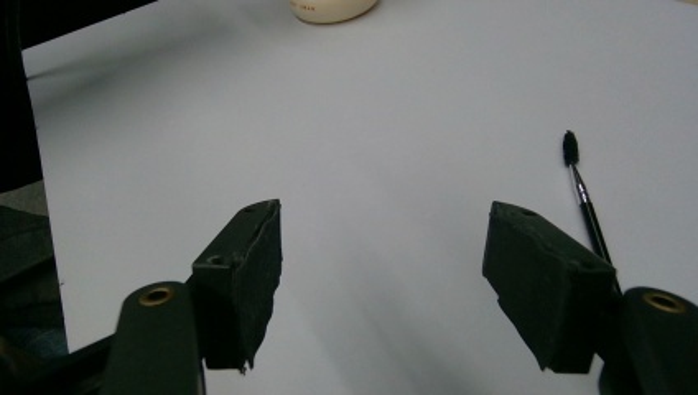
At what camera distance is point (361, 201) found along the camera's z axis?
217 millimetres

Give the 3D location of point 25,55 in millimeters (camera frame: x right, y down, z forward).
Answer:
(-408, -180, 451)

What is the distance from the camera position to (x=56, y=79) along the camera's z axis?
39.6 centimetres

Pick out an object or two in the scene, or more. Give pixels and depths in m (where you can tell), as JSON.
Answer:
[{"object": "thin brush", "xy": [585, 201], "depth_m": 0.187}, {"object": "cup", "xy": [333, 9]}]

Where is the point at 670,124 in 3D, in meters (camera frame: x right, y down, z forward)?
(0.194, -0.044, 0.214)

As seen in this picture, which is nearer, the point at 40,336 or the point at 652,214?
the point at 652,214

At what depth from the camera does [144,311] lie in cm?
6.2

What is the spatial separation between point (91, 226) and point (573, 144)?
31.7 centimetres

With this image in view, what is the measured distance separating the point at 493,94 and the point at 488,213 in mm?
107

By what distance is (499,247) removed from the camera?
9.3 centimetres

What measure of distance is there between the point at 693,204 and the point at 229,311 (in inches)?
8.90

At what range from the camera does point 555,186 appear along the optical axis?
0.200 m

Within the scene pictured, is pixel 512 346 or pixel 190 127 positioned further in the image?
pixel 190 127

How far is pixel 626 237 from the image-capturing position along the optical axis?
174mm

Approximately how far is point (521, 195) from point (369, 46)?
203mm

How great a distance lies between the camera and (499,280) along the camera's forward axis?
0.093 metres

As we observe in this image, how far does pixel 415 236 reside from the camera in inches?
7.70

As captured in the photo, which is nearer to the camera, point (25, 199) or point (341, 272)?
point (341, 272)
